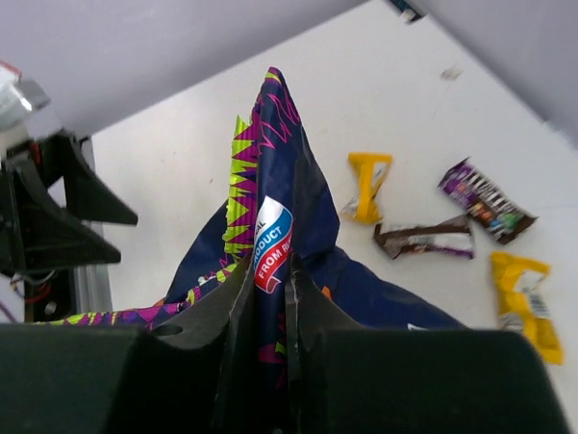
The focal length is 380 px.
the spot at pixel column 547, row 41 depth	0.490 meters
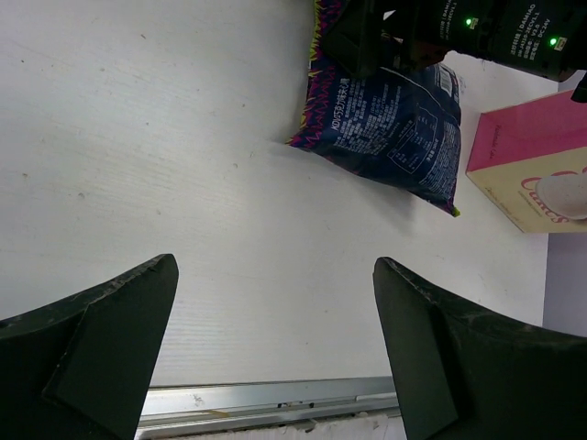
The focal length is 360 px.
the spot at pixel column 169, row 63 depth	0.287 meters
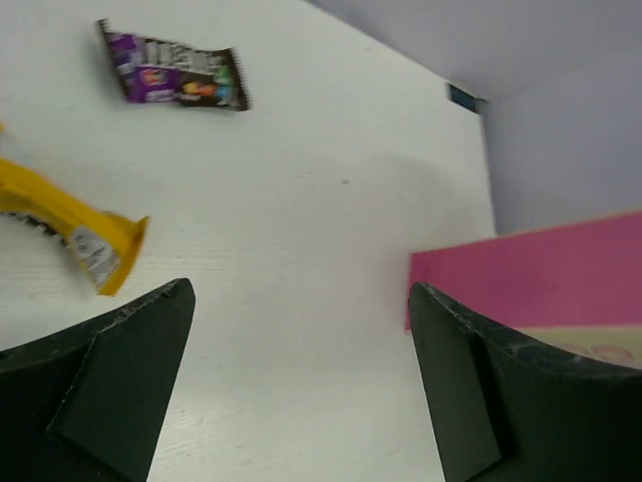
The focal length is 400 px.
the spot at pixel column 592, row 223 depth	0.383 meters
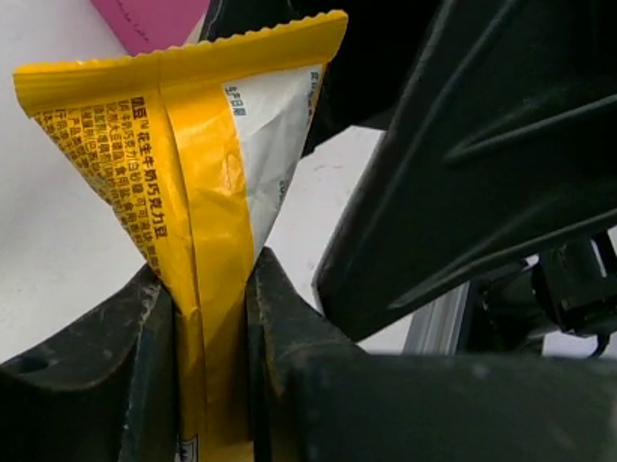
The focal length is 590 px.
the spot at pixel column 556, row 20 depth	0.108 meters
